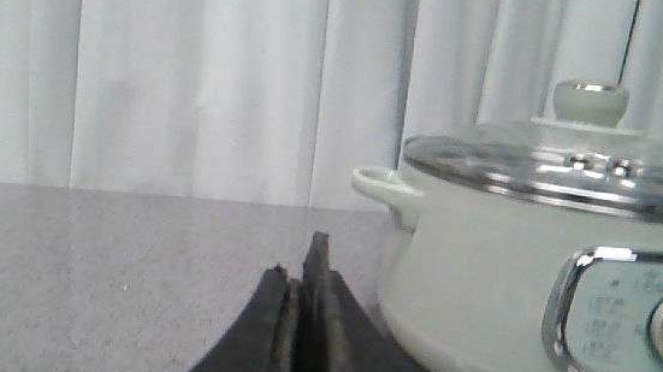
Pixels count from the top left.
Query: If this photo were cut into a left photo and a right photo, which one, right or left, would the lid knob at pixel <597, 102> mostly fit into?
Result: Right
Query: The pot at pixel <536, 283> would linger in the frame longest under a pan in which direction, left or right?
Result: Right
